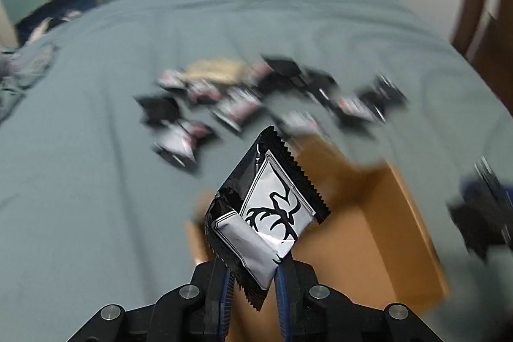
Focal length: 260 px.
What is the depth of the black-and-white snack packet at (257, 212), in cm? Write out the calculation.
Physical span: about 3.4 cm
Edge pixels: (221, 186), (296, 241)
Apparent span = sqrt((296 - 221)^2 + (241 - 186)^2) = 93 px
Distance from the camera = focal length * physical span / apparent span = 260 * 3.4 / 93 = 9.5 cm
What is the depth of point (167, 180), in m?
0.29
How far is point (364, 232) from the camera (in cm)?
25.2
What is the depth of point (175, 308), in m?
0.07
